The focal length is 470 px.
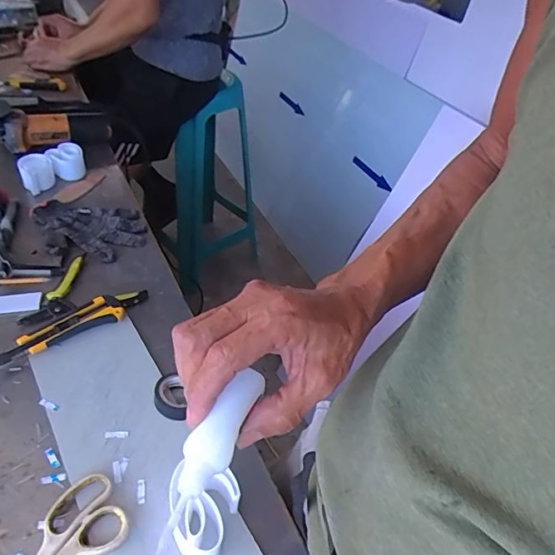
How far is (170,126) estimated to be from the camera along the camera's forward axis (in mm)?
1344

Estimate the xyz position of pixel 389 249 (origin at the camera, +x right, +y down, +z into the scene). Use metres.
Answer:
(0.082, -0.020, 0.361)

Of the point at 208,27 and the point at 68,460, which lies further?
the point at 208,27

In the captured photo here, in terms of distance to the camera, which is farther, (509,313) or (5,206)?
(5,206)

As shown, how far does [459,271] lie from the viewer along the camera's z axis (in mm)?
301

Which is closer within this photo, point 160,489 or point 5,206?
point 160,489

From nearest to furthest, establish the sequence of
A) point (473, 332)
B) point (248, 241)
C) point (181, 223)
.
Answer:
point (473, 332) < point (181, 223) < point (248, 241)

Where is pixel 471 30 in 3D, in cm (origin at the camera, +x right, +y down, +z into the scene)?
(49.9, -64.2, 134.1)

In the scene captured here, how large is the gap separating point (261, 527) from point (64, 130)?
837 mm

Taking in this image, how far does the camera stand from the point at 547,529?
0.710ft

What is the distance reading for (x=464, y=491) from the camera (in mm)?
231

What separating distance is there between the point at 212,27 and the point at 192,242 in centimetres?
75.6

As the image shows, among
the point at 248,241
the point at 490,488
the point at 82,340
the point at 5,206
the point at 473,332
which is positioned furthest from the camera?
the point at 248,241

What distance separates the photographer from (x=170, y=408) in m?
0.513

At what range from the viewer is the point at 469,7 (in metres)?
1.289

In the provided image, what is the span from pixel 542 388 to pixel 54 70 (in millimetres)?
1283

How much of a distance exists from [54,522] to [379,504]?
330mm

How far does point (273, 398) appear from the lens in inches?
10.88

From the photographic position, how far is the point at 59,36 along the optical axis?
1222 mm

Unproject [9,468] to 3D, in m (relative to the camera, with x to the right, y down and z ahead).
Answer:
(-0.284, 0.203, 0.454)

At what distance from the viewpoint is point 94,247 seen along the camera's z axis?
730 millimetres

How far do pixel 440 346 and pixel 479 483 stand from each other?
0.078m

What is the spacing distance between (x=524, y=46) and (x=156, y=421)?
1.550ft
